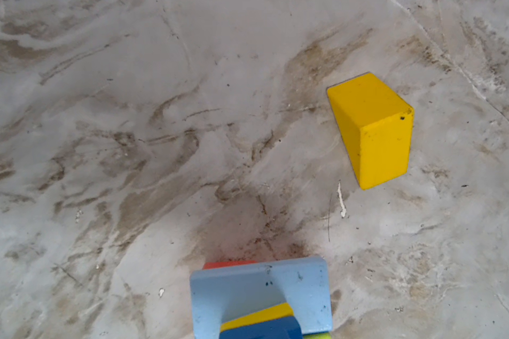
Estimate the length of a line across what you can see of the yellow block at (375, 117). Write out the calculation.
Real span ≈ 5.6 cm
Endpoints: (360, 76), (396, 176)
Apparent span = √((396 − 360)² + (176 − 76)²) = 106 px
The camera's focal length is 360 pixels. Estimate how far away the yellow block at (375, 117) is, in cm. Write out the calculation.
Distance = focal length × real span ÷ apparent span = 360 × 5.6 ÷ 106 = 19.0 cm
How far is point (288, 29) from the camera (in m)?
0.207
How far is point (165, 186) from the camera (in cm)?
19.9
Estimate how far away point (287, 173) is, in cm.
20.5
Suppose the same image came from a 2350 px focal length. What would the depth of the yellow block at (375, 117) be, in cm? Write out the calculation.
Distance = focal length × real span ÷ apparent span = 2350 × 5.6 ÷ 106 = 124.2 cm
